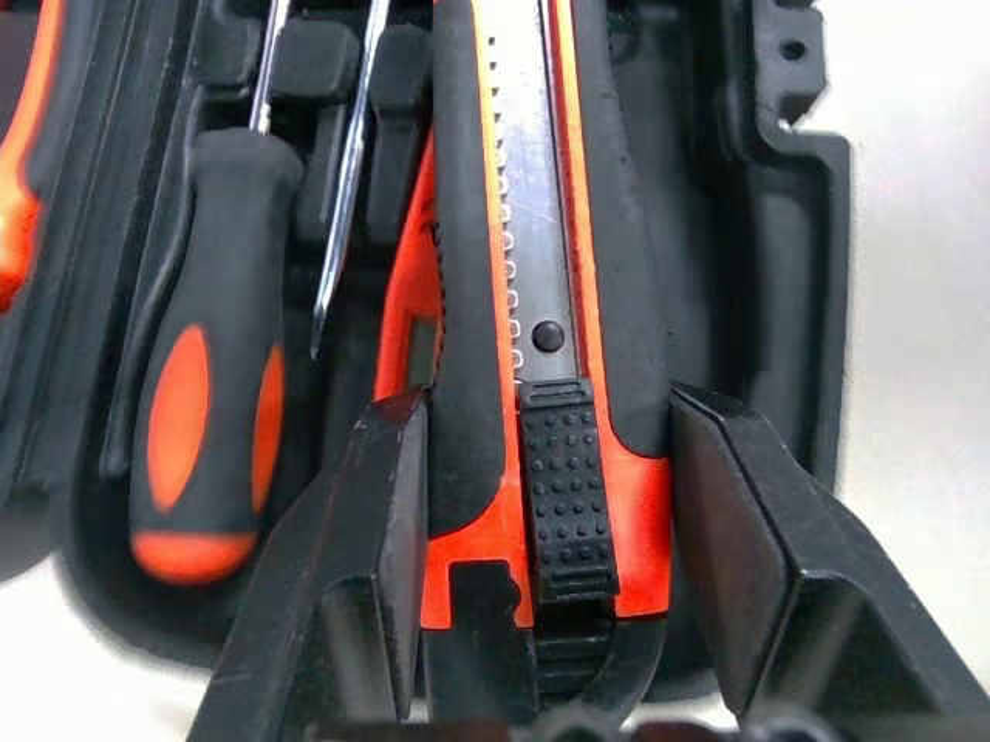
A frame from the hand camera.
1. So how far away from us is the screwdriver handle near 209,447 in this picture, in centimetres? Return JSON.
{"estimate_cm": 11}
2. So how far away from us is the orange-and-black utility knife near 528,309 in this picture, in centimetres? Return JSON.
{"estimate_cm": 10}
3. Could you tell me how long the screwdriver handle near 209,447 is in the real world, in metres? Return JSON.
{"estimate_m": 0.09}
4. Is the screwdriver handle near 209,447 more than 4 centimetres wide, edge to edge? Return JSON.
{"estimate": false}
